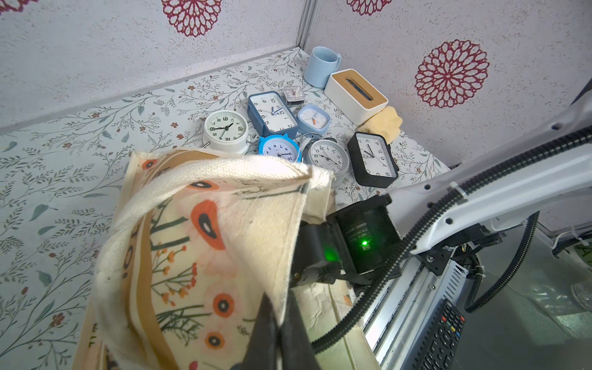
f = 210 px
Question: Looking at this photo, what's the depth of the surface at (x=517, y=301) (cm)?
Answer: 46.3 cm.

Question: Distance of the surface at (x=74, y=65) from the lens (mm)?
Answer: 443 mm.

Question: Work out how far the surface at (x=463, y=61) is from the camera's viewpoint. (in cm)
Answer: 55.7 cm.

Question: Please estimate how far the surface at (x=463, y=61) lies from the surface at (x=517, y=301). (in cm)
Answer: 56.3 cm.

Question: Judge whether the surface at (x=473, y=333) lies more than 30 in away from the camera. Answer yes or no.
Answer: No.

